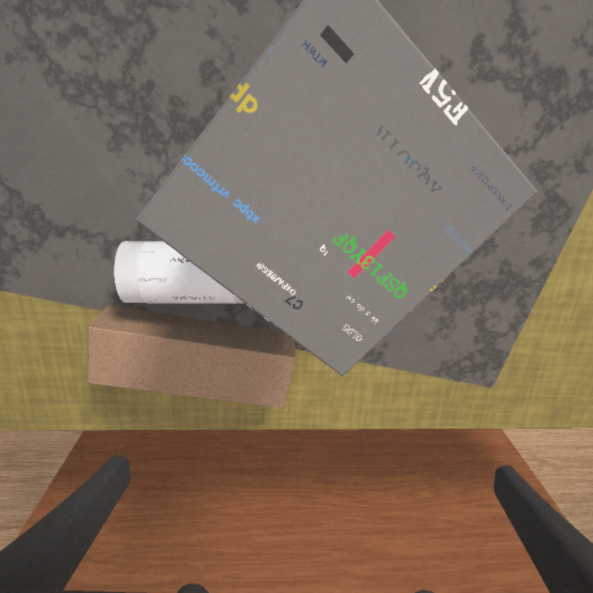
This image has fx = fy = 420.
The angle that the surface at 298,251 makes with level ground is 0°.
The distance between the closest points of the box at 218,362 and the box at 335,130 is 8.9 cm.
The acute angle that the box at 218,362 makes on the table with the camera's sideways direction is 11°.
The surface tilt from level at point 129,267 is 28°.
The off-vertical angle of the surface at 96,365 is 90°.
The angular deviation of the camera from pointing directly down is 23°.
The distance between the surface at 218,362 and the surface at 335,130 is 23.9 cm.
